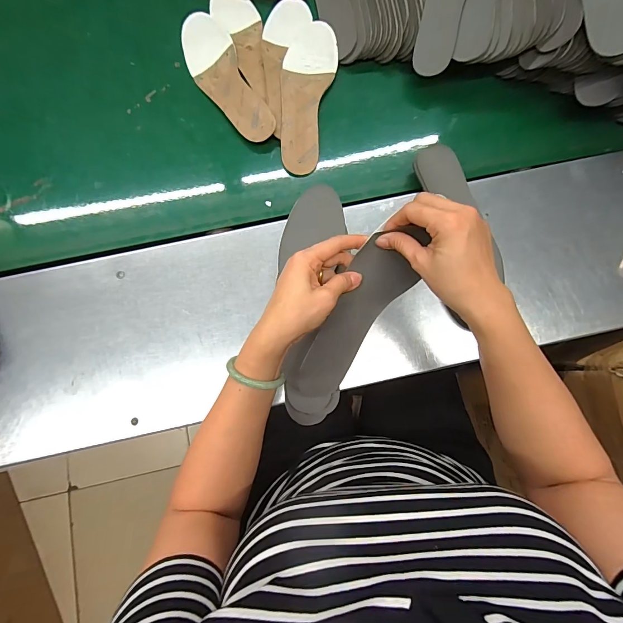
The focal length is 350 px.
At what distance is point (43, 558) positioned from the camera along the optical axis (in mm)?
1056

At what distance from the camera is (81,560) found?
108.8cm

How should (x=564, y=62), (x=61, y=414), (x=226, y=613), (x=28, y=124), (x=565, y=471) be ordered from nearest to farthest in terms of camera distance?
1. (x=226, y=613)
2. (x=565, y=471)
3. (x=61, y=414)
4. (x=564, y=62)
5. (x=28, y=124)

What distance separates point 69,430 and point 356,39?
0.692 meters

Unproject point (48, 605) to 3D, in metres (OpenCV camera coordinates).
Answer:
(-0.760, 0.850, 1.015)

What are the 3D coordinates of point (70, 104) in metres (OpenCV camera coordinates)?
(-0.384, -0.330, 0.561)

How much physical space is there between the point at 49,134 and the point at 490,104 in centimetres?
69.2

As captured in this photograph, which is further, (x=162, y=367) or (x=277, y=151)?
(x=277, y=151)

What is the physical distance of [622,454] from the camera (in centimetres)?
43.2

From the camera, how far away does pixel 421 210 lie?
1.017 ft

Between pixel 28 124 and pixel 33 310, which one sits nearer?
pixel 33 310

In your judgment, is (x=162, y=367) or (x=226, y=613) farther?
(x=162, y=367)

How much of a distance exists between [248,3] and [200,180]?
1.080 feet

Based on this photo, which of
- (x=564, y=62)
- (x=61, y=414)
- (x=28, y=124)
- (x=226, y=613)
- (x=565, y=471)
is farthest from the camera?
(x=28, y=124)

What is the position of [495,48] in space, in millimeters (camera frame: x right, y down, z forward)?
(259, -369, 494)

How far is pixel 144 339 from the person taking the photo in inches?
18.30

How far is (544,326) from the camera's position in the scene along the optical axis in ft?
1.548

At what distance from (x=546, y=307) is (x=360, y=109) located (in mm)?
398

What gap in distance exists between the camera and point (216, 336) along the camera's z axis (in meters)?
0.465

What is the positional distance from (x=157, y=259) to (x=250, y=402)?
264mm

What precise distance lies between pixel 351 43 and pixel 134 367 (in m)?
0.580

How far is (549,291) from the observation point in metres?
0.480

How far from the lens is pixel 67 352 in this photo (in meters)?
0.463
